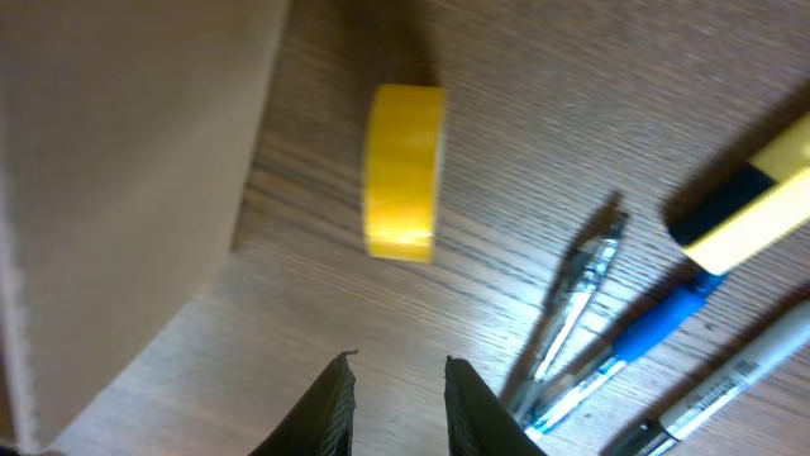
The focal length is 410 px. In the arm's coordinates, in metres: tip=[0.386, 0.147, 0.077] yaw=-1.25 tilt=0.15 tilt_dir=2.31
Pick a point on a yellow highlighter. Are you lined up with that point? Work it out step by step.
Yellow highlighter: at (757, 208)
Spot straight below the gripper: (431, 213)
Offset right in the picture ≈ 0.107 m
Offset up in the picture ≈ 0.019 m
Picture right, in the arm's axes = (cos(yaw), sin(yaw)) = (cos(-1.25), sin(-1.25)) = (0.315, -0.949)
Picture up, in the arm's axes = (-sin(yaw), cos(yaw)) = (0.949, 0.315)
Move = offset right × picture right + offset up × picture up = 0.107 × (0.315, -0.949) + 0.019 × (0.949, 0.315) = (0.052, -0.096) m
Goal = tip + move = (0.386, 0.147) + (0.052, -0.096) = (0.438, 0.051) m
Distance to move = √(0.052² + (-0.096)²) = 0.109 m
Lined up (within 0.02 m)? 0.109 ≥ 0.02, so no
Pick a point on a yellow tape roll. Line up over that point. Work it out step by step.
Yellow tape roll: at (406, 122)
Spot straight below the gripper: (431, 213)
Offset right in the picture ≈ -0.005 m
Offset up in the picture ≈ 0.048 m
Picture right, in the arm's axes = (cos(yaw), sin(yaw)) = (cos(-1.25), sin(-1.25)) = (0.315, -0.949)
Picture up, in the arm's axes = (-sin(yaw), cos(yaw)) = (0.949, 0.315)
Move = offset right × picture right + offset up × picture up = -0.005 × (0.315, -0.949) + 0.048 × (0.949, 0.315) = (0.044, 0.020) m
Goal = tip + move = (0.386, 0.147) + (0.044, 0.020) = (0.430, 0.167) m
Distance to move = √(0.044² + 0.020²) = 0.048 m
Already lined up (within 0.02 m)? 0.048 ≥ 0.02, so no
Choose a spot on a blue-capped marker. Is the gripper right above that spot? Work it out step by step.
Blue-capped marker: at (653, 327)
Spot straight below the gripper: (431, 213)
Offset right in the picture ≈ 0.095 m
Offset up in the picture ≈ -0.040 m
Picture right, in the arm's axes = (cos(yaw), sin(yaw)) = (cos(-1.25), sin(-1.25)) = (0.315, -0.949)
Picture up, in the arm's axes = (-sin(yaw), cos(yaw)) = (0.949, 0.315)
Move = offset right × picture right + offset up × picture up = 0.095 × (0.315, -0.949) + (-0.040) × (0.949, 0.315) = (-0.008, -0.103) m
Goal = tip + move = (0.386, 0.147) + (-0.008, -0.103) = (0.378, 0.044) m
Distance to move = √((-0.008)² + (-0.103)²) = 0.103 m
Lined up (within 0.02 m)? 0.103 ≥ 0.02, so no
